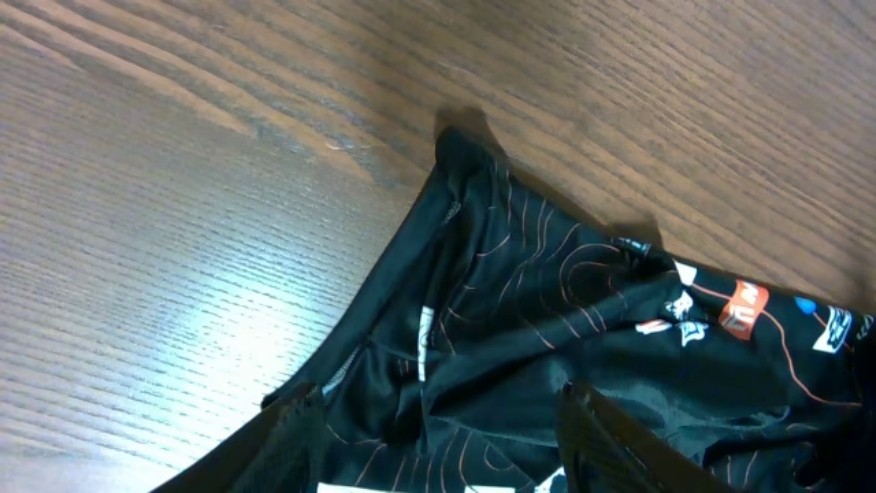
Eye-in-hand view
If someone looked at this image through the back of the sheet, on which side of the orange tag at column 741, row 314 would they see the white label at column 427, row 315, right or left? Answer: Right.
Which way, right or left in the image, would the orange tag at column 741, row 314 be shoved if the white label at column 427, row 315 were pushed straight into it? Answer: Right.
